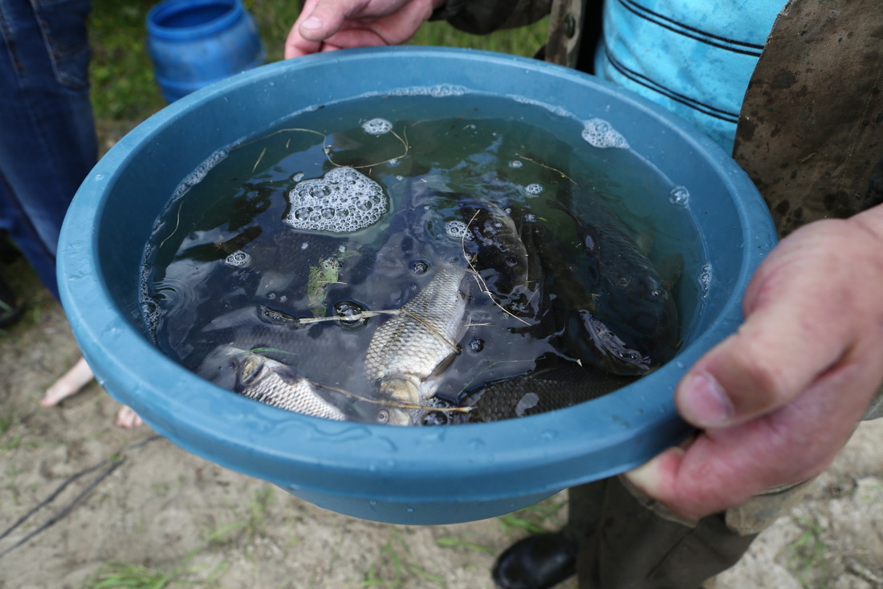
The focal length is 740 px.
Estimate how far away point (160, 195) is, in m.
0.492
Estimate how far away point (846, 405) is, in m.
0.314
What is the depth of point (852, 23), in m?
0.424
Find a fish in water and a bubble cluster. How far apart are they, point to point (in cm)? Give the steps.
Fish in water: pixel (531, 395), depth ≈ 39.7 cm
Bubble cluster: pixel (335, 202), depth ≈ 53.9 cm
Offset across the image ≈ 17.5 cm
Depth offset = 53.9 - 39.7 = 14.2 cm
Distance = √(offset across the image² + depth offset²) = √(17.5² + 14.2²) = 22.5 cm
